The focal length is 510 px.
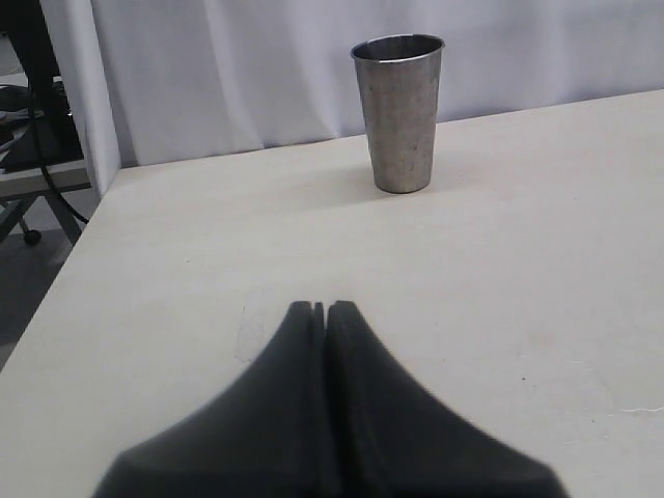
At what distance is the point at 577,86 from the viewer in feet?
2.21

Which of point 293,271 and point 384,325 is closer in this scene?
point 384,325

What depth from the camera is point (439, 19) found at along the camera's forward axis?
0.62 metres

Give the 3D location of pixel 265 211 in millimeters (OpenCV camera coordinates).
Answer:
(-70, -16, 547)

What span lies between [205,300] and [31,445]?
0.508 ft

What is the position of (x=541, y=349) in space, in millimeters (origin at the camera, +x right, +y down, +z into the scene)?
(140, 82, 342)

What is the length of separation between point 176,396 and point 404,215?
268 millimetres

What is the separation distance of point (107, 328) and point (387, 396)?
395 mm

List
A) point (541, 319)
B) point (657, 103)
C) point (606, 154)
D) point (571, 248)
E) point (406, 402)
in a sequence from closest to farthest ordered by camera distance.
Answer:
1. point (406, 402)
2. point (541, 319)
3. point (571, 248)
4. point (606, 154)
5. point (657, 103)

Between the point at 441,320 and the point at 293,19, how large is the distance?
402 millimetres

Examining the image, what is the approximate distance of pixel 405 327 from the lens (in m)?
0.38

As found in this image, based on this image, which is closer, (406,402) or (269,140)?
(406,402)

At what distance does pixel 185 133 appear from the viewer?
664mm

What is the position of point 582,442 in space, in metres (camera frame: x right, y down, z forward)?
(0.139, 0.119, 0.284)

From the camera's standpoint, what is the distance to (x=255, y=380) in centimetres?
8.5

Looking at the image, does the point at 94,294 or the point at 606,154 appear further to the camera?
the point at 606,154

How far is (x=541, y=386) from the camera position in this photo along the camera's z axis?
0.32 m

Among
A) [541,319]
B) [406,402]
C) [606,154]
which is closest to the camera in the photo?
[406,402]

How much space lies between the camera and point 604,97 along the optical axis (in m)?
0.69

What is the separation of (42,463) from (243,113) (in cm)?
45.0

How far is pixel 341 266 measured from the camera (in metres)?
0.45

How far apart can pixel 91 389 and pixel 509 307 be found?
0.31 metres

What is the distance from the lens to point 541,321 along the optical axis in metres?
0.36
